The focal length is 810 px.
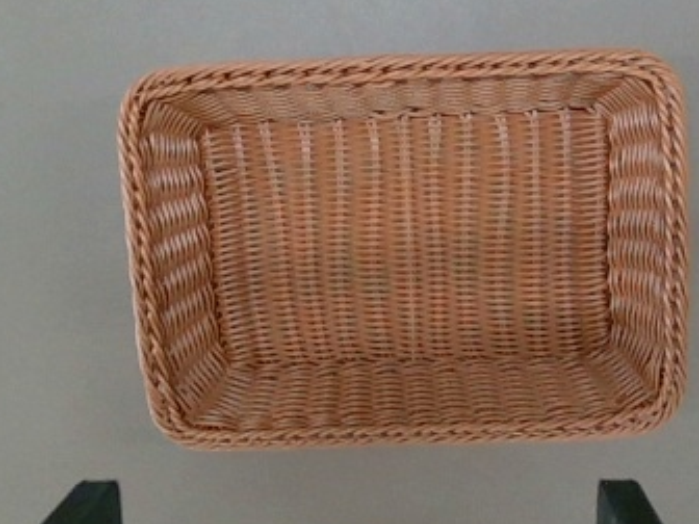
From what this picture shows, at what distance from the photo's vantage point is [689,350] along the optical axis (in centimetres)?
55.4

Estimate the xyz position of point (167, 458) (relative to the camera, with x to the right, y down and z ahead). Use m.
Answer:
(-0.129, 0.139, 0.600)

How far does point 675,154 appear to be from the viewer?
46.6 cm

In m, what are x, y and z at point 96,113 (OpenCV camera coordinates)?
(-0.170, -0.101, 0.552)

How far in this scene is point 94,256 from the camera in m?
0.574

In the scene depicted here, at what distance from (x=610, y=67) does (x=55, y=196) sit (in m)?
0.378

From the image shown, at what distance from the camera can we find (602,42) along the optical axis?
1.684ft

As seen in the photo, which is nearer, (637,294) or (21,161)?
(637,294)

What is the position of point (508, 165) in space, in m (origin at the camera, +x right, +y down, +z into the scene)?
(0.107, -0.065, 0.534)

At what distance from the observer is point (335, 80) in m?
0.483

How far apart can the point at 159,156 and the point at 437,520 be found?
1.055 ft

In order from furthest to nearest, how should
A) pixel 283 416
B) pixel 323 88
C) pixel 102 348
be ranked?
pixel 102 348
pixel 283 416
pixel 323 88

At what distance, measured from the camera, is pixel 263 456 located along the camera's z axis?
593mm

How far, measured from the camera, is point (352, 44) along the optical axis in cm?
52.8

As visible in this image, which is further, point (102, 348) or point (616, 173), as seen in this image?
point (102, 348)

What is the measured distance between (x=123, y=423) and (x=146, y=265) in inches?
5.87

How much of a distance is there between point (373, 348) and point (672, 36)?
293 millimetres

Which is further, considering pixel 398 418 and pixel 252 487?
pixel 252 487

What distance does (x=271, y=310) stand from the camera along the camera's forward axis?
0.569m

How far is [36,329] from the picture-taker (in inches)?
23.19

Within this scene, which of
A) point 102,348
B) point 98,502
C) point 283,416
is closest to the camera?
point 98,502

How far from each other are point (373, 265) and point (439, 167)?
0.266 feet

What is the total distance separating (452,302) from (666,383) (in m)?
0.149
